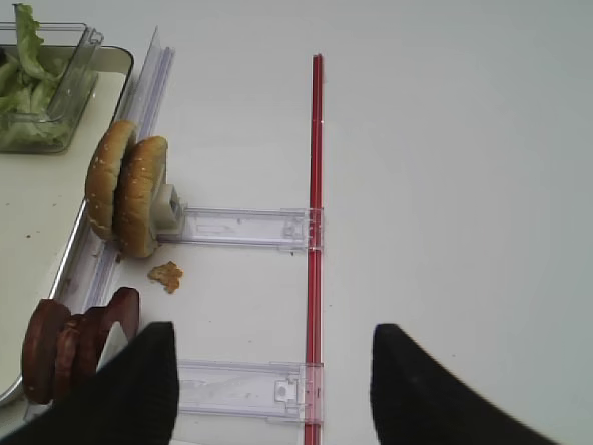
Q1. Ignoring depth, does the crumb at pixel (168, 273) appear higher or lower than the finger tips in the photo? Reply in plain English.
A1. The crumb at pixel (168, 273) is higher in the photo.

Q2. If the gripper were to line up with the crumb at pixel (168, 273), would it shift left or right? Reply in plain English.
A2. Aligning the TCP with the crumb at pixel (168, 273) requires a shift to the left.

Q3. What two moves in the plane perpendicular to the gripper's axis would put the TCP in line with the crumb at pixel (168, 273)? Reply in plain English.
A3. To center the crumb at pixel (168, 273) on the tool axis, the gripper moves 8.1 cm left and 9.9 cm down.

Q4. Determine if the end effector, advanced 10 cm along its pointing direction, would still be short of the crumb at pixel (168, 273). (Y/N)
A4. Y

